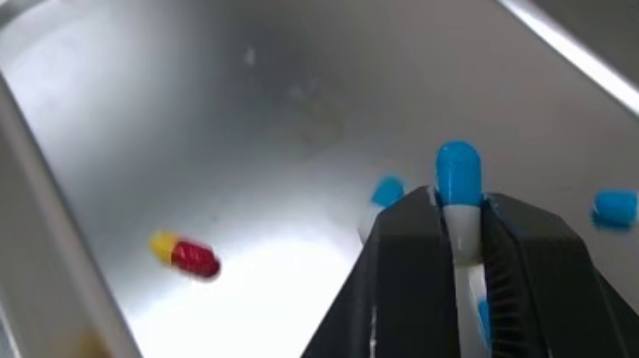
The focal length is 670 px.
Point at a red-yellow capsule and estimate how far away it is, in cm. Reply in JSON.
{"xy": [177, 252], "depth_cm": 18.0}
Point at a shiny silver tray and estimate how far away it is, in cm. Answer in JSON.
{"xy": [101, 108], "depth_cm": 21.9}
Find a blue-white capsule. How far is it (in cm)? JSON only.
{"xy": [619, 209], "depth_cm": 18.1}
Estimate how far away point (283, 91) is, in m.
0.223
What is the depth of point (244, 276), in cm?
18.3
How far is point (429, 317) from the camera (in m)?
0.067
